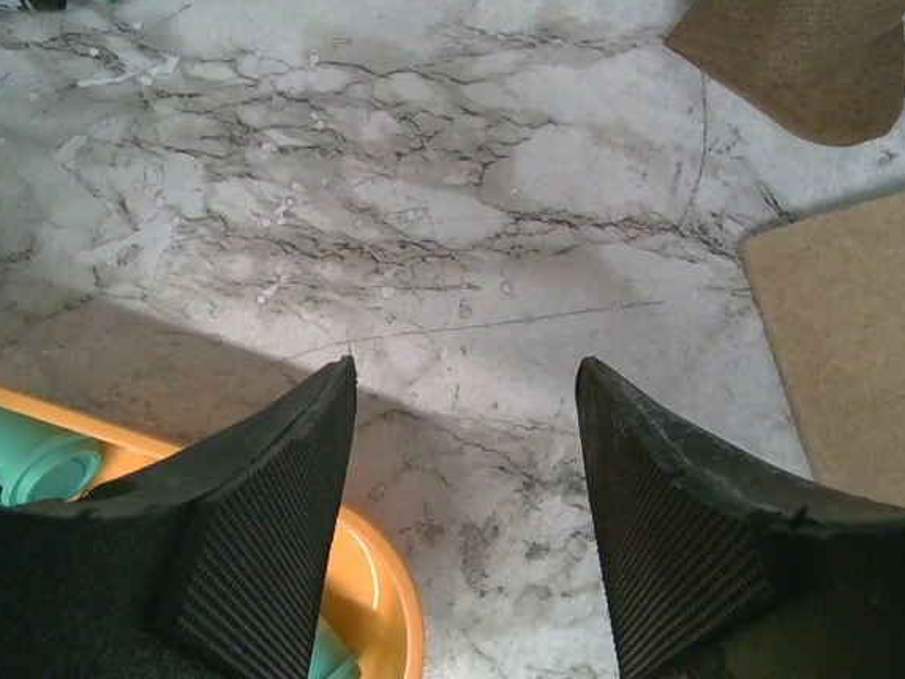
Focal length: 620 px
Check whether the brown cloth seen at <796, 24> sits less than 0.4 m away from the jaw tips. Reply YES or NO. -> YES.
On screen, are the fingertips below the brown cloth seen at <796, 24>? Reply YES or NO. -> YES.
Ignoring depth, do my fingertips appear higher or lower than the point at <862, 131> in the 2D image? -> Lower.
